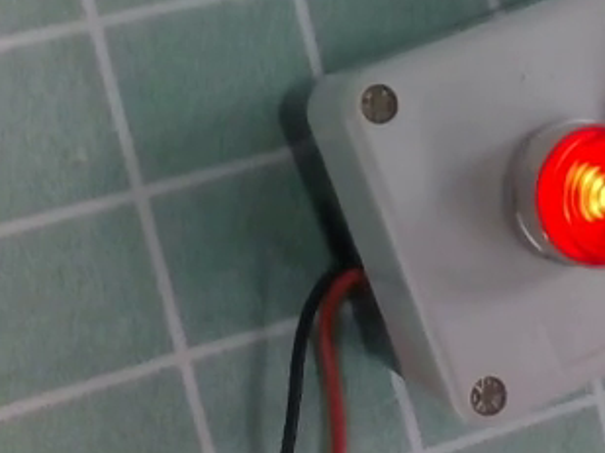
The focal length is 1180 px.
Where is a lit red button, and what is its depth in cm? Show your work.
Location: (602, 195)
Edges: (594, 124), (594, 265)
Apparent span = 265 − 124 = 141 px
Real span ≈ 2.4 cm
Distance from the camera = focal length × real span / apparent span = 1180 × 2.4 / 141 = 20.1 cm
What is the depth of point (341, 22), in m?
0.277
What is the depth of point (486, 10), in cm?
28.6
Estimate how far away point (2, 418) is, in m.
0.258
